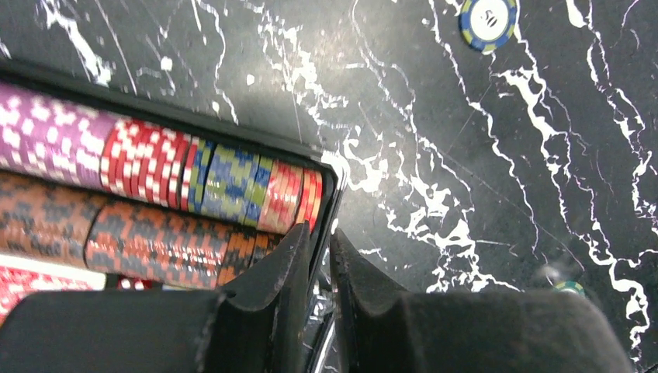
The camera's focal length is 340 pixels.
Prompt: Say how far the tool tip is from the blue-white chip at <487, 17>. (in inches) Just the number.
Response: 7.3

